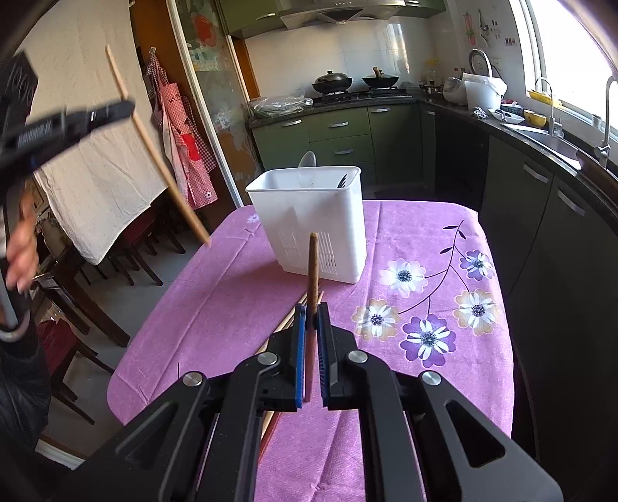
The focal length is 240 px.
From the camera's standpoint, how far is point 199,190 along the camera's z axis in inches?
48.24

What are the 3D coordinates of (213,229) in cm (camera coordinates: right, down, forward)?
(-66.1, -17.9, 158.9)

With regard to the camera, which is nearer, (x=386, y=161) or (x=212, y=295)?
(x=212, y=295)

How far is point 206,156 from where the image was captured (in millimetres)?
1176

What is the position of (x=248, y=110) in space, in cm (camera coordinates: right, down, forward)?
(-47.2, -117.5, 164.4)

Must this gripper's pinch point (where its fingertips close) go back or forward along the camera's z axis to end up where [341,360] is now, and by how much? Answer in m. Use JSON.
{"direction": "back", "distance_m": 0.048}

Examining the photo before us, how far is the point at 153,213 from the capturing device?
5.429 feet

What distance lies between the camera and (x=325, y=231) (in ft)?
0.957

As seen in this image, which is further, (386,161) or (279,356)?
(386,161)

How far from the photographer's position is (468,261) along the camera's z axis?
1.043ft

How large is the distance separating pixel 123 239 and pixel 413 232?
1846 mm

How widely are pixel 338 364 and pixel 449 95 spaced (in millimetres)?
1629

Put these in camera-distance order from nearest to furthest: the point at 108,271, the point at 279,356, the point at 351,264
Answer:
1. the point at 279,356
2. the point at 351,264
3. the point at 108,271

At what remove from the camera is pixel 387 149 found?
5.367 ft

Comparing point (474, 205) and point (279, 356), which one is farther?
point (474, 205)

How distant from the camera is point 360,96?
152.2 centimetres

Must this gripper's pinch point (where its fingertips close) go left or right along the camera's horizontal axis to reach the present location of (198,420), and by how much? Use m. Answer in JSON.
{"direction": "left", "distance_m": 0.035}

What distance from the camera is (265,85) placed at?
1.764 meters

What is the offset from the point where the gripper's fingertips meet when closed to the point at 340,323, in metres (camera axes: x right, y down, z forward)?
(0.043, 0.054, 0.173)

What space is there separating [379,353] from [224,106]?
159.8 cm

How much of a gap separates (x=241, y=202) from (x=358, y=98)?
1161 mm

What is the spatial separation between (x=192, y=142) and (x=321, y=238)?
3.887 feet

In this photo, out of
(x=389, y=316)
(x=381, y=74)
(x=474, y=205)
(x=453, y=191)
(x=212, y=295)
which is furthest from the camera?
(x=381, y=74)

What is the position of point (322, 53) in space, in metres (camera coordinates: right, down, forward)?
(0.136, -1.768, 1.536)

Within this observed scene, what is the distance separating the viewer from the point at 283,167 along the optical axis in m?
1.818

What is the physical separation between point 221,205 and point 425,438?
59.63 inches

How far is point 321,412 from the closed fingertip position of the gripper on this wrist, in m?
0.164
